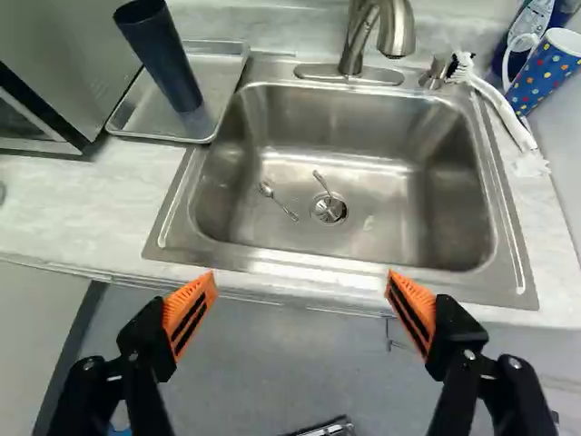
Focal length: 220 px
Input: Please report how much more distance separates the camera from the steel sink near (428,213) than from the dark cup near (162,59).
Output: Around 7.3 inches deeper.
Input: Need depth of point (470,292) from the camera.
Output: Roughly 13.0 inches.
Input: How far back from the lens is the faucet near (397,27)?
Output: Depth: 10.7 inches.
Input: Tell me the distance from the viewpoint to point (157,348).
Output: The depth is 4.4 inches.
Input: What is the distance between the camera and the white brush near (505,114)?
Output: 17.6 inches.
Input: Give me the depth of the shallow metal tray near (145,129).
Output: 18.2 inches.
